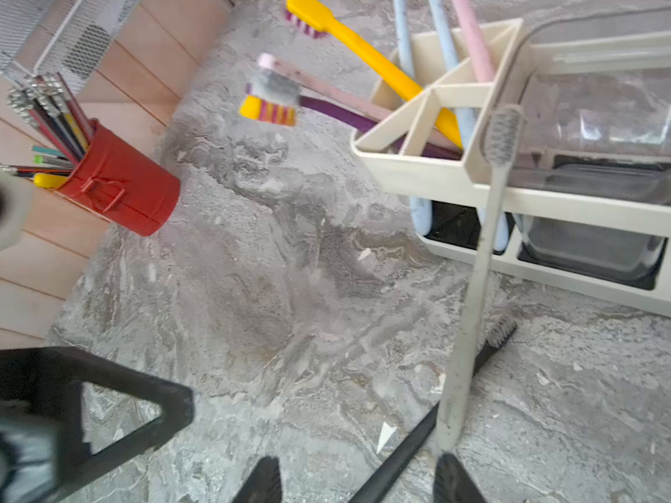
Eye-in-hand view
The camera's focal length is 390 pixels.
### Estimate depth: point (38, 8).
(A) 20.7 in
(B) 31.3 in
A

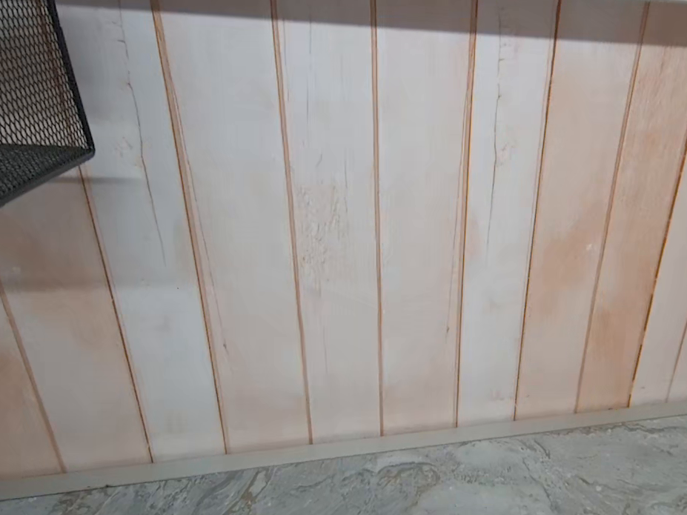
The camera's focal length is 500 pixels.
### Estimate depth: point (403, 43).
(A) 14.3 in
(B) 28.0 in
A

